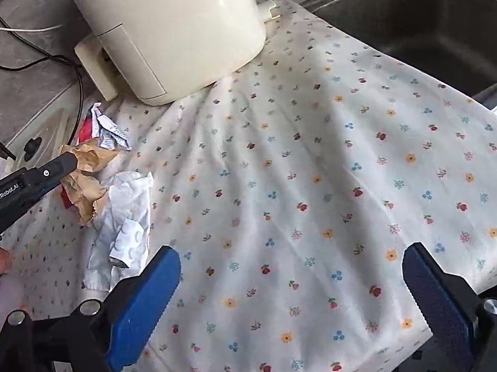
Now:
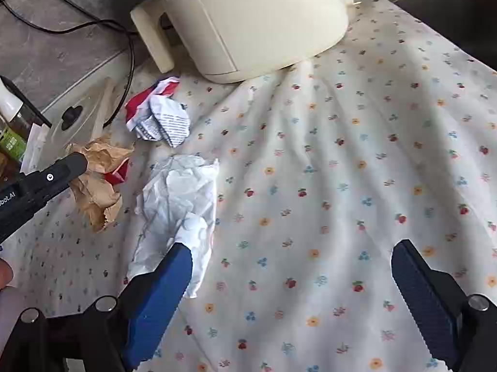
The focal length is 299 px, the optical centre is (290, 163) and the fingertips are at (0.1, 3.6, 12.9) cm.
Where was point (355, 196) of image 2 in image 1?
[262, 191]
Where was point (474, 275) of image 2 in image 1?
[372, 251]
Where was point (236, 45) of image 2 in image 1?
[163, 71]
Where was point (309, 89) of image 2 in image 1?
[228, 102]
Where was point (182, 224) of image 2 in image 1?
[121, 229]
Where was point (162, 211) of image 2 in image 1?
[107, 222]
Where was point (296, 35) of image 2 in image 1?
[216, 56]
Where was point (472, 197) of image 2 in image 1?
[367, 180]
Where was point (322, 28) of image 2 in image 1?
[239, 46]
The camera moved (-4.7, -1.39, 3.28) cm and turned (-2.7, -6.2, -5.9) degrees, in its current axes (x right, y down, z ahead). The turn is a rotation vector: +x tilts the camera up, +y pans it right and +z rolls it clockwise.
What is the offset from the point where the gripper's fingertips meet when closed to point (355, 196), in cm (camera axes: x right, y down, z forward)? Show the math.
Same point in image 1: (262, 191)
Lens distortion: small
With the camera's turn undone = (262, 191) rotated by (2.7, 6.2, 5.9) degrees = (292, 175)
Parallax in x = 292 - 355 = -63 px
Pixels from centre = 292 - 290 = 2 px
Depth = (focal length * move right - pixels from centre * move ahead) / parallax = (299 * (-4.7) - 2 * 3.28) / (-63) = (-1405.3 - 6.56) / (-63) = -1411.86 / (-63) = 22.4 cm
Right of the camera: about 5.1 cm
Down from the camera: about 2.6 cm
From the fingertips = (right, down, depth) - fingertips = (5.1, 2.6, 22.4) - (0.1, 3.6, 12.9) = (5.0, -1.0, 9.5) cm
Would closing now pinch that exact spot? no
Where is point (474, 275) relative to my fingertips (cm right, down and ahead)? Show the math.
Same point in image 1: (372, 251)
Lens distortion: too large to triangulate
Depth by eye: about 15.2 cm
Right of the camera: about 11.6 cm
Down from the camera: about 7.1 cm
From the fingertips = (right, down, depth) - fingertips = (11.6, 7.1, 15.2) - (0.1, 3.6, 12.9) = (11.5, 3.5, 2.3) cm
Would closing now pinch that exact spot? no
